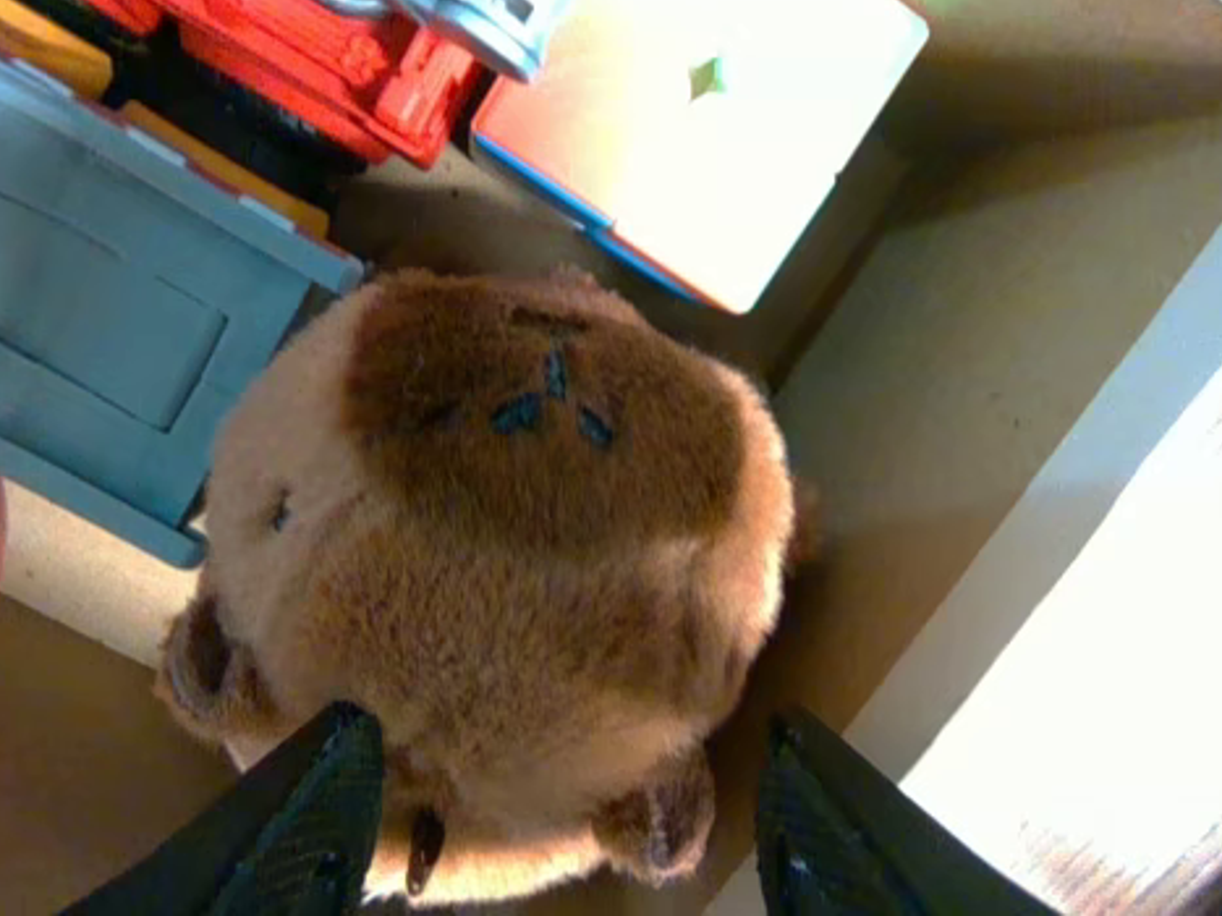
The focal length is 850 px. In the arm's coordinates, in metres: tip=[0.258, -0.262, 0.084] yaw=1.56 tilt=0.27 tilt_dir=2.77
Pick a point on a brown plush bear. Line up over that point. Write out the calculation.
Brown plush bear: pixel (501, 495)
Where the gripper would land: (547, 747)
Offset right in the image ≈ -0.005 m
Offset up in the image ≈ 0.030 m
Image right, in the arm's axes = (cos(yaw), sin(yaw)) = (cos(1.56), sin(1.56)) = (0.011, 1.000)
Image up, in the arm's axes = (-sin(yaw), cos(yaw)) = (-1.000, 0.011)
Move = offset right × image right + offset up × image up = -0.005 × (0.011, 1.000) + 0.030 × (-1.000, 0.011) = (-0.030, -0.005) m
New position = tip + move = (0.258, -0.262) + (-0.030, -0.005) = (0.228, -0.267) m
Length of the move = √((-0.030)² + (-0.005)²) = 0.030 m
Lined up already (within 0.02 m)? 0.030 ≥ 0.02, so no
